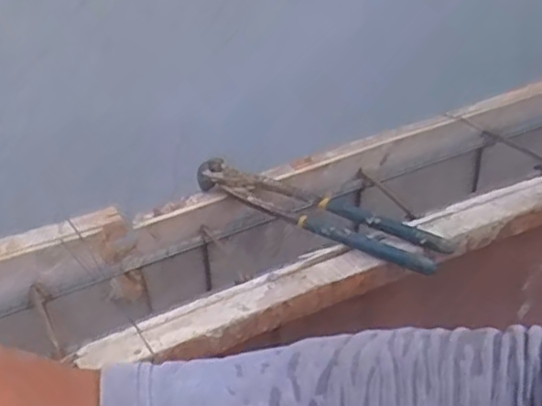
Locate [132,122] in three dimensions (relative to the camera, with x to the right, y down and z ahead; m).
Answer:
(-0.275, -0.161, 1.298)

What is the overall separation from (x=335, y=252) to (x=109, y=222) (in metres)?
0.193

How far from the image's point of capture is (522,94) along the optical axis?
0.697 metres

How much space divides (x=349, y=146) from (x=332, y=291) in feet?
0.666

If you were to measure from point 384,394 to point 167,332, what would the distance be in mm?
165

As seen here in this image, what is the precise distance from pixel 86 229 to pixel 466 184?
0.386 meters

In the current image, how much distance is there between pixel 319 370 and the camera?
1.162 ft

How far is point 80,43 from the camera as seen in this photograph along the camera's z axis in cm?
121.3

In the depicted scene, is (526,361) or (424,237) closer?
(526,361)

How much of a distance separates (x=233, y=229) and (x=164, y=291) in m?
0.087

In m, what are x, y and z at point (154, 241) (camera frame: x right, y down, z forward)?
(-0.100, 0.033, 0.561)

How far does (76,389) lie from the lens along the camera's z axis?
1.125 feet

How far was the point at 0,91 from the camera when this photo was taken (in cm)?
117.3

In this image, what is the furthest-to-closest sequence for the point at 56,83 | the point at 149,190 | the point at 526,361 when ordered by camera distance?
the point at 149,190 > the point at 56,83 > the point at 526,361

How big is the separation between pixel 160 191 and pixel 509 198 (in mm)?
903

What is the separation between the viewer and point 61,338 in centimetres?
55.0

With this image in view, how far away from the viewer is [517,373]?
33.2 centimetres

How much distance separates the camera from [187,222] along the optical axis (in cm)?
57.1

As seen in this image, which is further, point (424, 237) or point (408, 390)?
point (424, 237)

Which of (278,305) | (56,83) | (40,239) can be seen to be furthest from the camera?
(56,83)

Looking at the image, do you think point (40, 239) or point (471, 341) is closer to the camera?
point (471, 341)

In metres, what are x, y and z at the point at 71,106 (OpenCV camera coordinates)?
(-0.378, -0.184, 1.242)

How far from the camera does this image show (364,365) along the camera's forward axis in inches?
13.81
